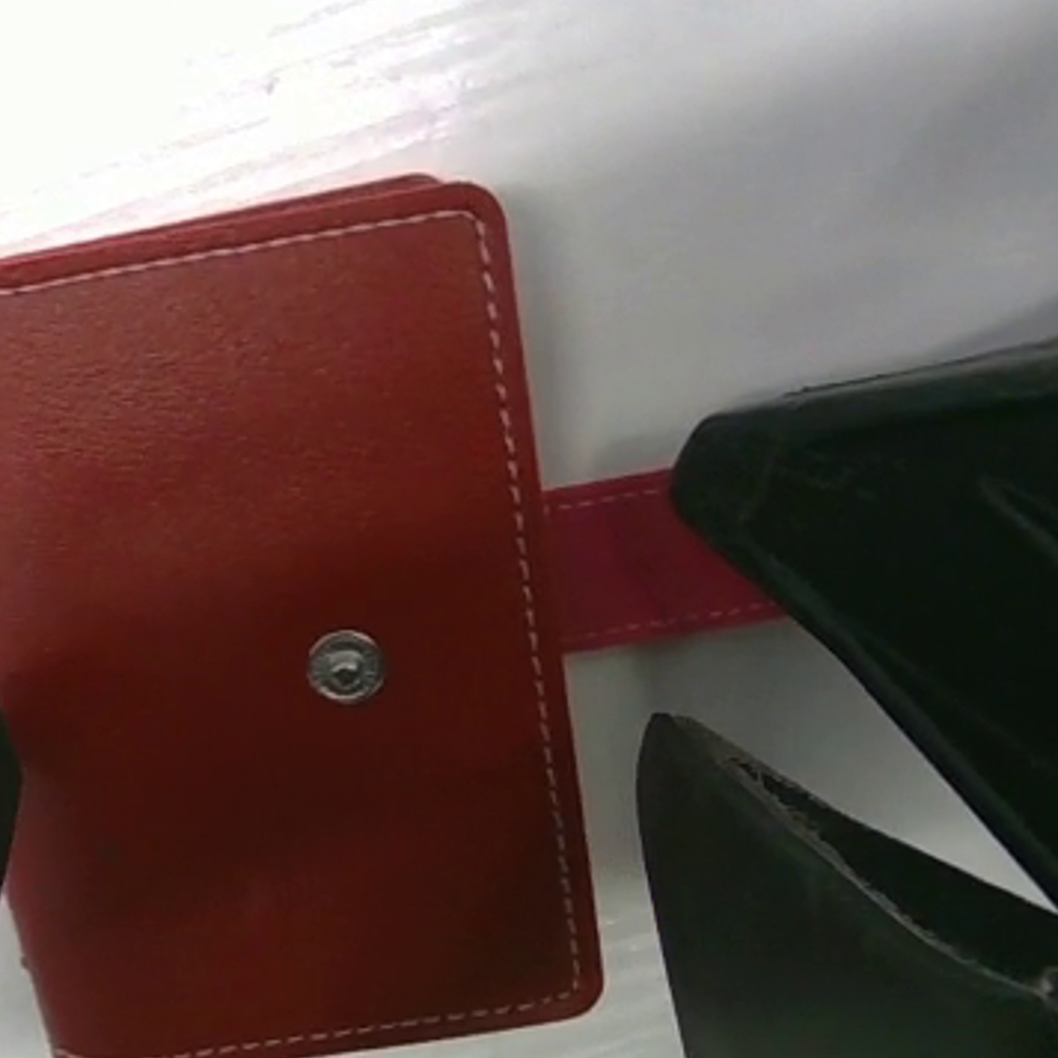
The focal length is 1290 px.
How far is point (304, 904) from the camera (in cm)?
16.1
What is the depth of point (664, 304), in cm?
15.5
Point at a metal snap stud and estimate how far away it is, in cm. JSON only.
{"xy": [349, 664], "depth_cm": 15.2}
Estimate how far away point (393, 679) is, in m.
0.15
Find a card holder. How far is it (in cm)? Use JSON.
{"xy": [224, 607], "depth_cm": 15.0}
